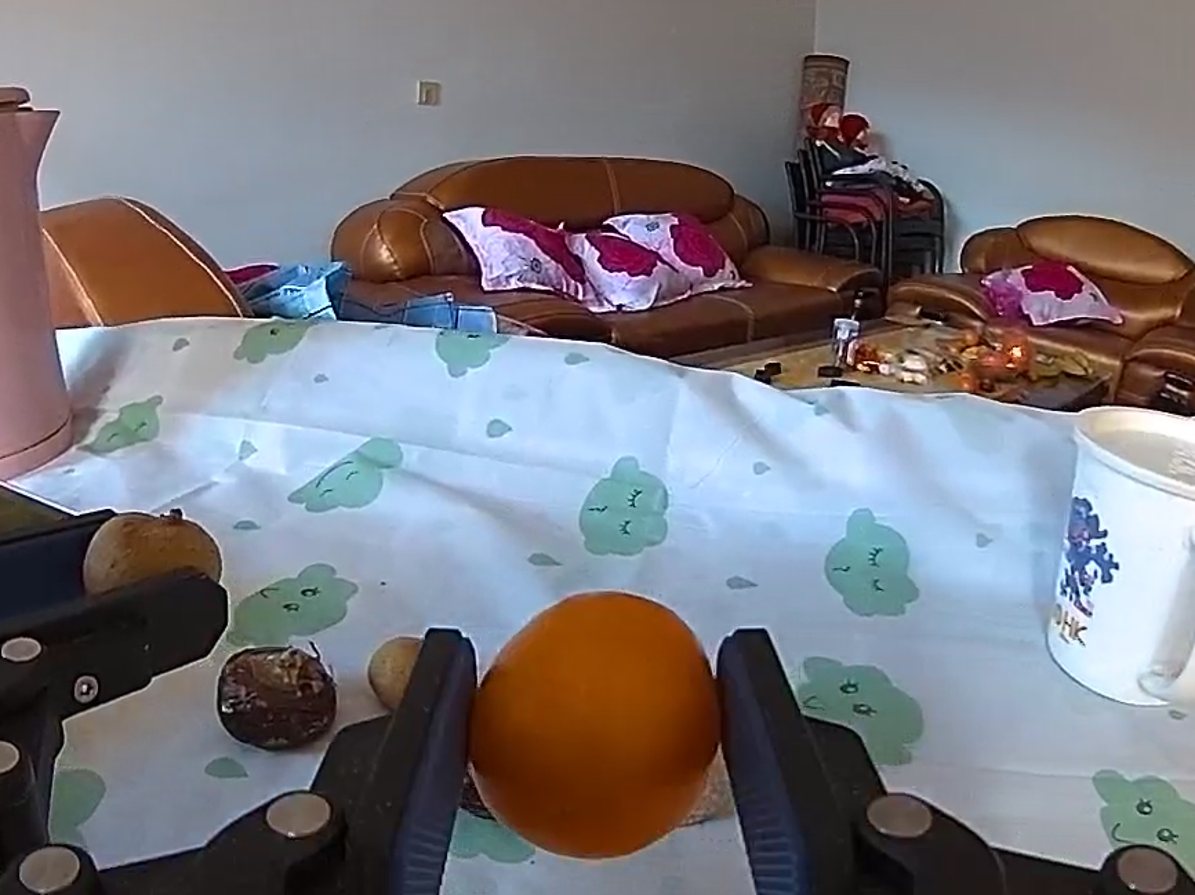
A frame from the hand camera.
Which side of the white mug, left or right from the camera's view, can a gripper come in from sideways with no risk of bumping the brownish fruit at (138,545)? right
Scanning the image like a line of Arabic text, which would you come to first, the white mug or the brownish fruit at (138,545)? the white mug
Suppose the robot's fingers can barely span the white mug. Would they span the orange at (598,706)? yes
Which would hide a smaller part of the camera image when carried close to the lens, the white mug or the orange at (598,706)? the orange
